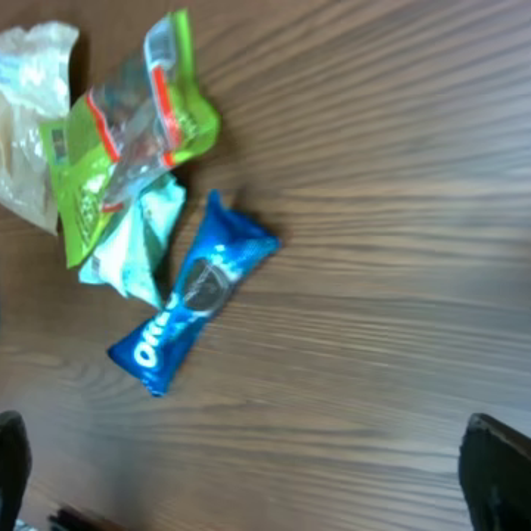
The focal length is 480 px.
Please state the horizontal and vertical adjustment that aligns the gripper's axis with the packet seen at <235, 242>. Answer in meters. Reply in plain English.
It's 0.006 meters to the left and 0.051 meters down in the gripper's frame.
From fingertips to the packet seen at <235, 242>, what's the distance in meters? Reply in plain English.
About 0.236 meters from the packet seen at <235, 242>.
